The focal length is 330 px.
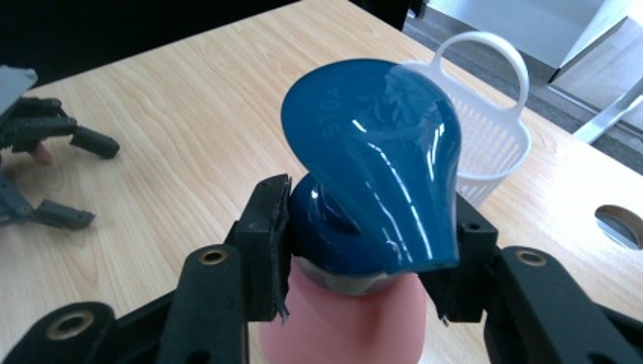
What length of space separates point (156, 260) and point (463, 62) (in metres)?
1.632

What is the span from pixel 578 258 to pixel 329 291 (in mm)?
309

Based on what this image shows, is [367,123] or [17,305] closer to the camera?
[367,123]

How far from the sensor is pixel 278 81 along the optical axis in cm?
43.9

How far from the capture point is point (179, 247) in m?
0.292

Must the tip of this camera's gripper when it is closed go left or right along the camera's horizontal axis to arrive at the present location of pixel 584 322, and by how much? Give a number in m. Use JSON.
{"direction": "right", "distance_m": 0.033}

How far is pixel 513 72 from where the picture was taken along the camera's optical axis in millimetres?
1514

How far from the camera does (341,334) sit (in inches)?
3.86

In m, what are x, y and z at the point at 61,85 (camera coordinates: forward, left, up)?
(0.420, 0.333, 0.123)

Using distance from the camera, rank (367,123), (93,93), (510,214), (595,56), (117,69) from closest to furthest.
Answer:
(367,123)
(510,214)
(93,93)
(117,69)
(595,56)

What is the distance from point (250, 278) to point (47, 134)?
339 mm

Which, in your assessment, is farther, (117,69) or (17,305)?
(117,69)

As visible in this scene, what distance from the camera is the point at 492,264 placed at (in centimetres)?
7.4

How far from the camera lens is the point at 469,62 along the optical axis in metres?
1.551

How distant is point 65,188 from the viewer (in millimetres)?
327

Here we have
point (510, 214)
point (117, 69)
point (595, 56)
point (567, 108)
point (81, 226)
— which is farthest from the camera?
point (595, 56)

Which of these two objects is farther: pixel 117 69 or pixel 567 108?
pixel 567 108

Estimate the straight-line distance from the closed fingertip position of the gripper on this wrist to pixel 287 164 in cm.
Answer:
24.5

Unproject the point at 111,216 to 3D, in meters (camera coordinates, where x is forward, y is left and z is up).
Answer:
(0.309, 0.197, -0.033)

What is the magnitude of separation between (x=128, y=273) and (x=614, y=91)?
1.917 m

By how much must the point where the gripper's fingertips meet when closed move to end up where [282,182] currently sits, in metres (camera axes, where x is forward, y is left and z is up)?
(-0.012, 0.020, 0.006)

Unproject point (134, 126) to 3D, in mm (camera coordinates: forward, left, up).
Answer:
(380, 216, 64)

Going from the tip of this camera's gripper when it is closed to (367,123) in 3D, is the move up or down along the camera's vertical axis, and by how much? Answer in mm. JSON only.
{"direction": "up", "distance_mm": 18}

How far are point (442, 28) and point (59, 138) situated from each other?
181.6 centimetres

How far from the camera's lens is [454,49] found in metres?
1.618

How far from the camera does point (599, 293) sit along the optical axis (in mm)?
279
